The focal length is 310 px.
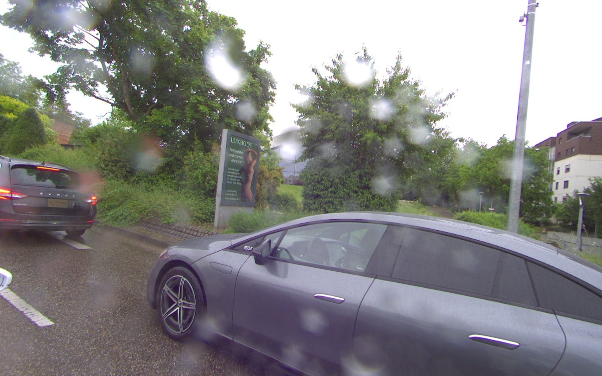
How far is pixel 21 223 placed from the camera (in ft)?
17.3

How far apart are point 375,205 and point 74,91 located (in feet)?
47.6

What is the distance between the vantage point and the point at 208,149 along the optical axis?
37.8 ft

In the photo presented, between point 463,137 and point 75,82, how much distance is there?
52.4ft

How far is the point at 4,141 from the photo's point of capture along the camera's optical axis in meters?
21.0

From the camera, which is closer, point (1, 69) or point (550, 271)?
point (550, 271)

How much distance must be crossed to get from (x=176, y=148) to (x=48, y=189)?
18.5 feet

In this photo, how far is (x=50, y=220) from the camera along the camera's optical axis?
5530 mm

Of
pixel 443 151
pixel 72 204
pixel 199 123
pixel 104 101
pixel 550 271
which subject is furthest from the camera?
pixel 104 101

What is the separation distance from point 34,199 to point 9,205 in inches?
12.8

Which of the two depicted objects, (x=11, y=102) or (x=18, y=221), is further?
(x=11, y=102)

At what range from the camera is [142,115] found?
470 inches

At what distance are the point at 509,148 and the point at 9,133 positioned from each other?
47700 millimetres

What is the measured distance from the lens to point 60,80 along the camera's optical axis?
13639 mm

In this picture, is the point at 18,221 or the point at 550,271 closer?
the point at 550,271

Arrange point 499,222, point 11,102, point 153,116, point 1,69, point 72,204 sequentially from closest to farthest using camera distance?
point 72,204 < point 153,116 < point 499,222 < point 11,102 < point 1,69

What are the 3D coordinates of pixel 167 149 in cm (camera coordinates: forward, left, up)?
(1079, 471, 156)

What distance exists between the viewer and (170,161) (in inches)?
421

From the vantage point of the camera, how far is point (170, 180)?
10.7 meters

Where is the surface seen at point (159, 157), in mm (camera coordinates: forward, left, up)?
(10629, 4911, 1292)

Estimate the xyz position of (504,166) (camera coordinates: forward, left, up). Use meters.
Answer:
(36.51, -23.83, 3.45)

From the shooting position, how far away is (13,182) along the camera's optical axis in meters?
5.26

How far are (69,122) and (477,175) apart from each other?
76100 mm
